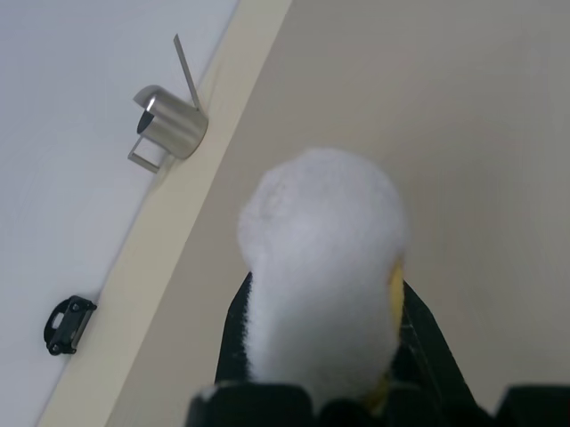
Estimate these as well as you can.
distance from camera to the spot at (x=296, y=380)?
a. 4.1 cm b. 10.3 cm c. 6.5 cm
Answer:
c
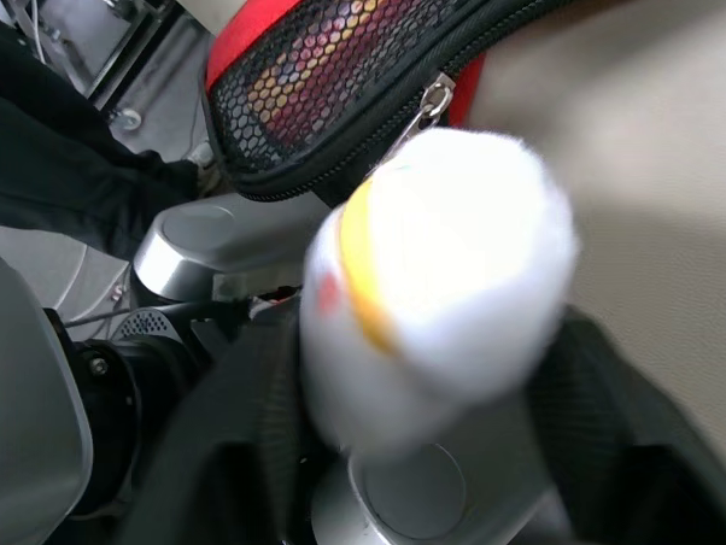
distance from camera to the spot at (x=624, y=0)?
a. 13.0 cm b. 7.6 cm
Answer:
a
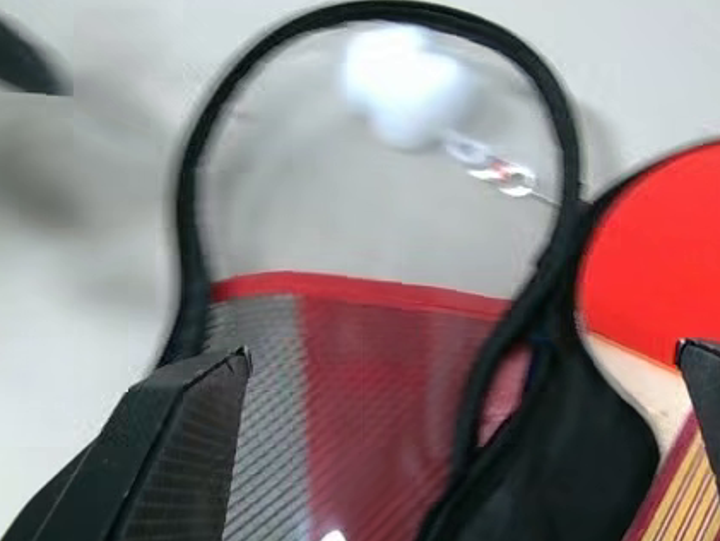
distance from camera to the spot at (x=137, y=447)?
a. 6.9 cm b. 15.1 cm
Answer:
a
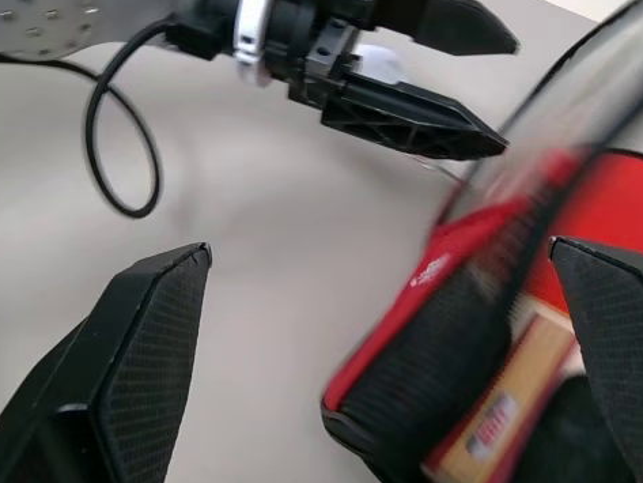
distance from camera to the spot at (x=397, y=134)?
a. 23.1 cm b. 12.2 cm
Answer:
a
